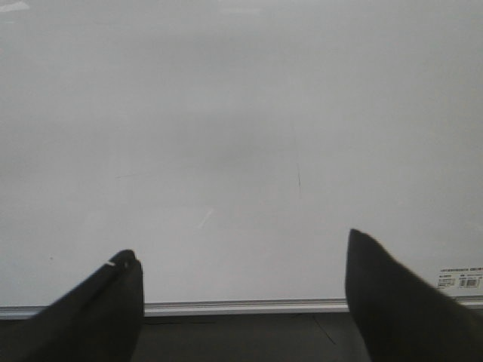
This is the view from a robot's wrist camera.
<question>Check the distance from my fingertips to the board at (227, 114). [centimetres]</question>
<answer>Around 24.0 centimetres</answer>
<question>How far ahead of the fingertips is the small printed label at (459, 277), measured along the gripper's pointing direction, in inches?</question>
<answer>Around 9.6 inches</answer>
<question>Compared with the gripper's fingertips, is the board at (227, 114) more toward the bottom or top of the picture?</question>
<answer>Top</answer>
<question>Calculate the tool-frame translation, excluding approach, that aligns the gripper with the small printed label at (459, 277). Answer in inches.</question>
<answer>Right by 9.2 inches and down by 7.0 inches</answer>
